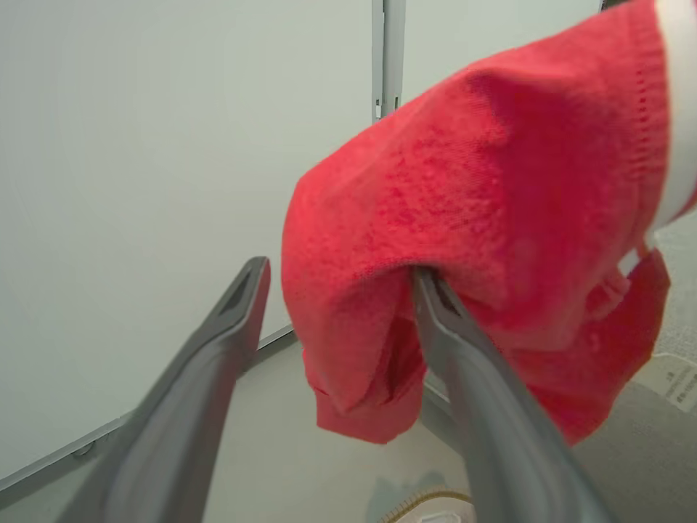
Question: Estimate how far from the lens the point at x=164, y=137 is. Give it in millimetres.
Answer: Estimated at 452mm.

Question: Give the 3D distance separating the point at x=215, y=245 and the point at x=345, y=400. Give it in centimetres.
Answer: 49.2cm

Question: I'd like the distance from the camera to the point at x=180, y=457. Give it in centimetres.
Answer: It's 5.5cm away.

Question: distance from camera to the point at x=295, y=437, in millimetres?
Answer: About 621mm.

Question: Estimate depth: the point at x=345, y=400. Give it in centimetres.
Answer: Depth: 13.4cm.

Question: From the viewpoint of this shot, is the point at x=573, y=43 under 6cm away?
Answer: No.

